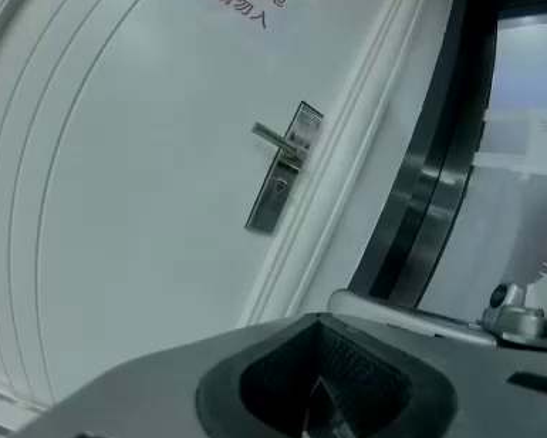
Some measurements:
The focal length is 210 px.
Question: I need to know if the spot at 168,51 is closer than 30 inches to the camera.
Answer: Yes.

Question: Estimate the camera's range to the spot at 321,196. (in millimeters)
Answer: The camera is 520 millimeters from the spot at 321,196.

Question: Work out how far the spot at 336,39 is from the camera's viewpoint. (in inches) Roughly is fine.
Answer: Close to 18 inches.

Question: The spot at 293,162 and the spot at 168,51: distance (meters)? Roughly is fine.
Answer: approx 0.37 meters

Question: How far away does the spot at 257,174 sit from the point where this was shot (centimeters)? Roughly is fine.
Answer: I'd say 49 centimeters.

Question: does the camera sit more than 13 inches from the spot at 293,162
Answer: Yes.

